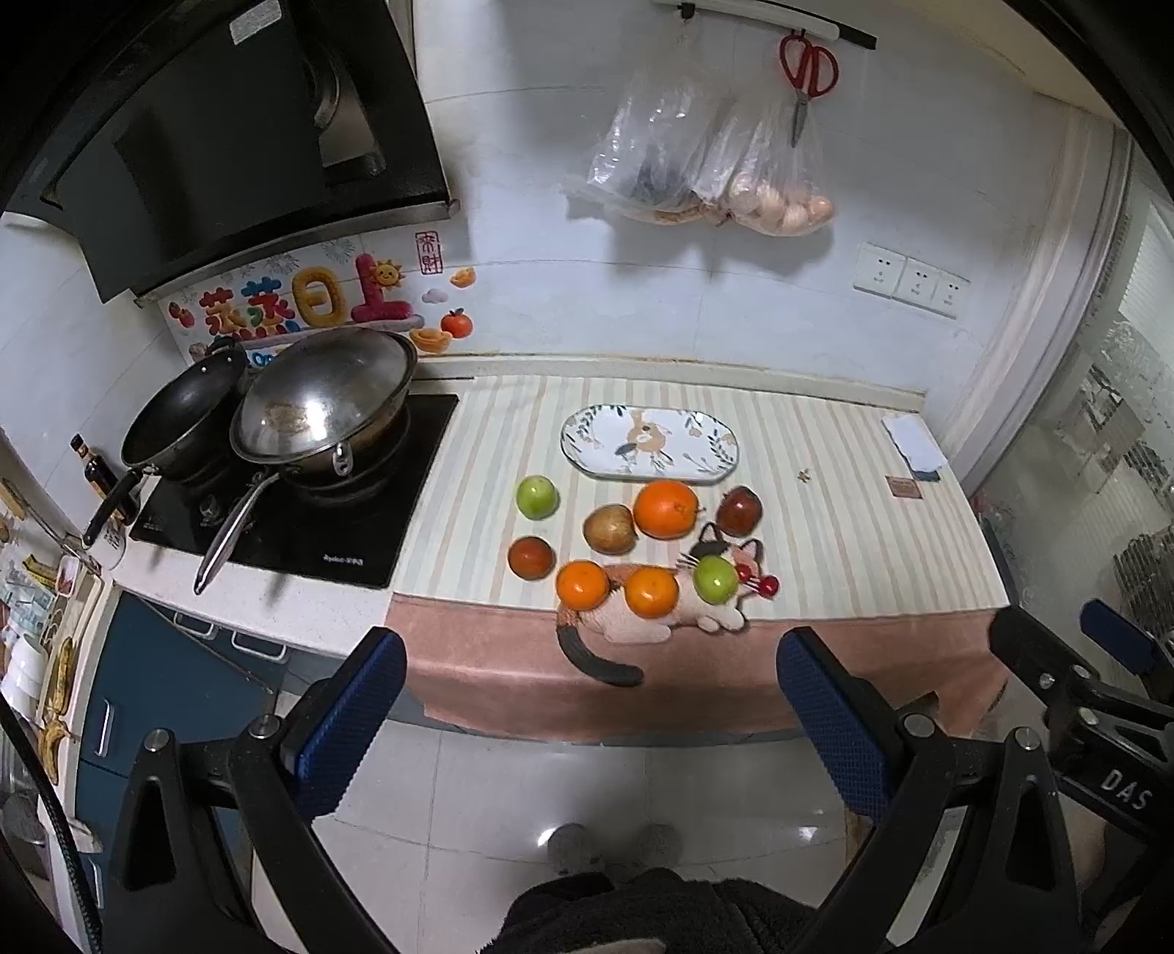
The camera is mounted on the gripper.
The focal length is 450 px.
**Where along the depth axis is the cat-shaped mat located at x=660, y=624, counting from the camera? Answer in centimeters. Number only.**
53.2

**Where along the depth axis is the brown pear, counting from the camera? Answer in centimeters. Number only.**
56.4

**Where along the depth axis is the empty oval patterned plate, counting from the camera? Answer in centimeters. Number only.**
72.1

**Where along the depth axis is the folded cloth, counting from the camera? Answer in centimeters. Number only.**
73.6

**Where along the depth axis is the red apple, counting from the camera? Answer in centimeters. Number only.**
58.4

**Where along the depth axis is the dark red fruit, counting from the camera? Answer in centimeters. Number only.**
54.5

